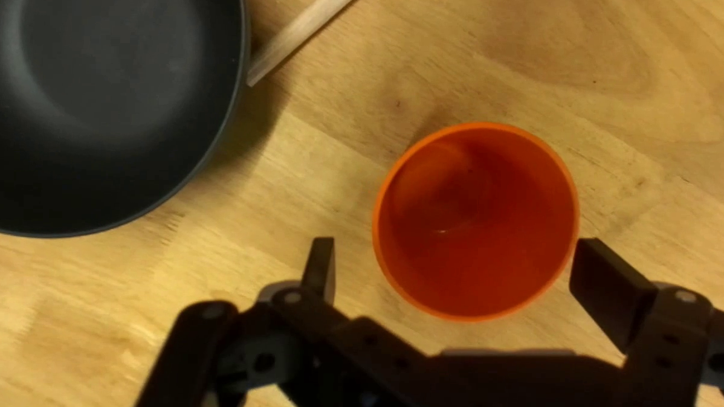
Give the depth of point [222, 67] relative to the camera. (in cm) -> About 22.2 cm.
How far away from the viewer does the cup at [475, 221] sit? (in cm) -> Close to 23.8 cm.
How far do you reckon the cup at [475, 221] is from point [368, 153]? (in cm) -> Straight line: 6.9 cm.
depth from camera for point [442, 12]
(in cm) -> I'd say 22.9 cm.
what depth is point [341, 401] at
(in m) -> Somewhere near 0.099 m.
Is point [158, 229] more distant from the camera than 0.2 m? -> Yes
